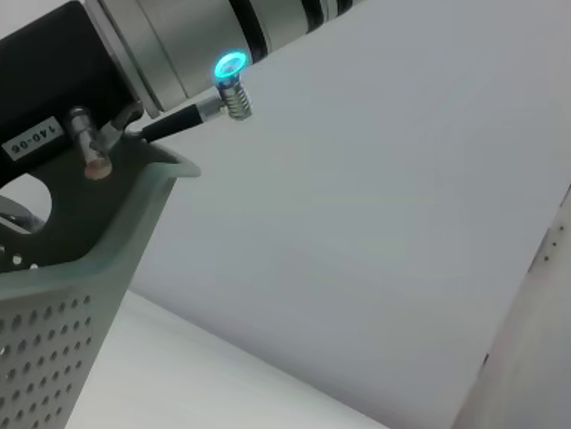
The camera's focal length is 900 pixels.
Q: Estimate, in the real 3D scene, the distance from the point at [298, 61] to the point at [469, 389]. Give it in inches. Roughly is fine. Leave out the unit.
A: 13
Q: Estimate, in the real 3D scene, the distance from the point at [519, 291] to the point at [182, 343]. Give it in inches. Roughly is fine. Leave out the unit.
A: 12
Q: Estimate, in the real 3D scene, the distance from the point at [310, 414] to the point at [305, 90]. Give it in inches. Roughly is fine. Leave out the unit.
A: 12
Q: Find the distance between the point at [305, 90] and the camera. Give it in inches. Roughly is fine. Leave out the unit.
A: 33
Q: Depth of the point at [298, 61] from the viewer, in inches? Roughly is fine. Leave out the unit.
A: 33
